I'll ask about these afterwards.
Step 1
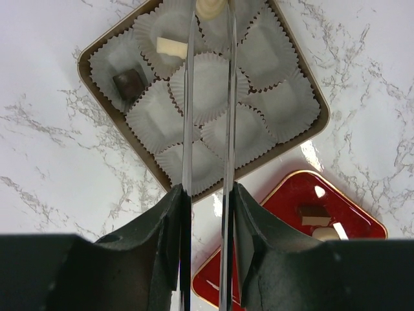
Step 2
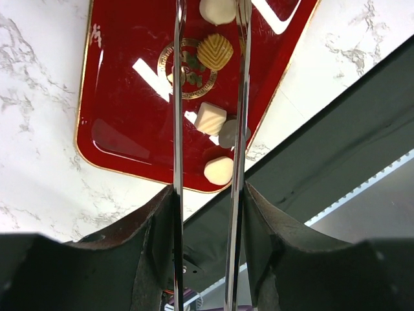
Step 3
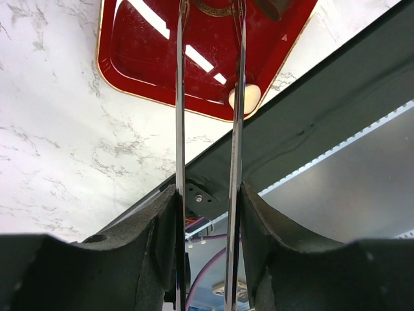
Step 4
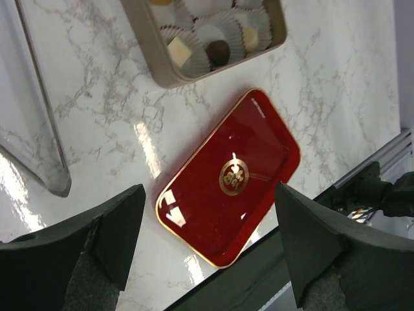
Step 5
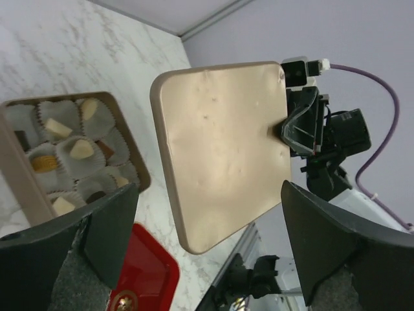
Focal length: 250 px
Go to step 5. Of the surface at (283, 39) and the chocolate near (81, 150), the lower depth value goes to the chocolate near (81, 150).
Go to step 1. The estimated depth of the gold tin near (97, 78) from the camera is 25.6 cm.
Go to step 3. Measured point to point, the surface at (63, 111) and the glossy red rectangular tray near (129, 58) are 10.2 cm apart.
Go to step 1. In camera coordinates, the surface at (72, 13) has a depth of 26.9 cm.
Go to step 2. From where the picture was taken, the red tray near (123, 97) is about 24.5 cm away.
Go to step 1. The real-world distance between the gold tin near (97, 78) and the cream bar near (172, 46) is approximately 8.2 cm.
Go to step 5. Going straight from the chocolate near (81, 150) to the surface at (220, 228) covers 26.0 cm.
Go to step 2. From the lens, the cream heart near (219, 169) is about 27.3 cm away.
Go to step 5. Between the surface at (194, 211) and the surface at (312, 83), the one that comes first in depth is the surface at (194, 211).
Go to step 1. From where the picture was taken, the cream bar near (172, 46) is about 25.8 cm away.
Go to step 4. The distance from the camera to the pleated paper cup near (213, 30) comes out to 32.0 cm.
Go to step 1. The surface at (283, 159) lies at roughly 31.3 cm from the camera.
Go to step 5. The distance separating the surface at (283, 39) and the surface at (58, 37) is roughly 62.7 cm.
